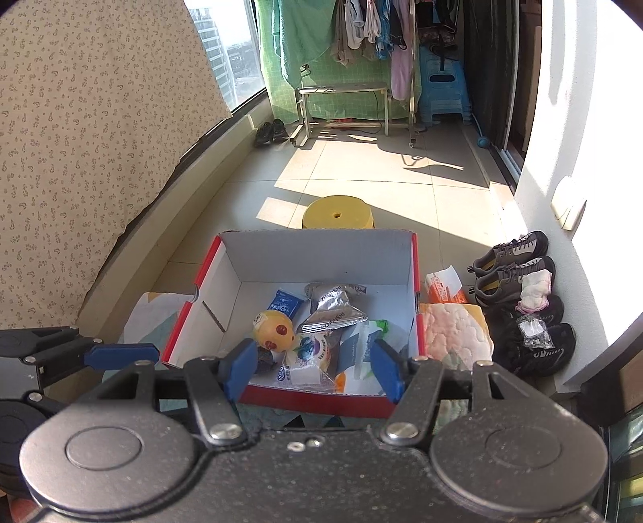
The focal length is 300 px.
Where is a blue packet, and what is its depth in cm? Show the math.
Pixel: (286, 301)
Endpoints: (273, 298), (297, 310)
Size in pixels = sqrt((297 - 273)**2 + (310 - 298)**2) = 27 px
Physical size ~ 4.0 cm
Depth = focal length * physical size / size in pixels = 300 * 4.0 / 27 = 44.4 cm
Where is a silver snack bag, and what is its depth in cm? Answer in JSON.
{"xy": [332, 308], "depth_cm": 38.3}
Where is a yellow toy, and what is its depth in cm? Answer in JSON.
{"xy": [275, 331], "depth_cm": 32.9}
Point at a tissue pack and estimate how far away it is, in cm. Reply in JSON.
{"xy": [442, 288], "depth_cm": 78.5}
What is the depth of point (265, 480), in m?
0.04
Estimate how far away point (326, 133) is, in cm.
178.1
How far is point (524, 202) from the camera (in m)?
0.85
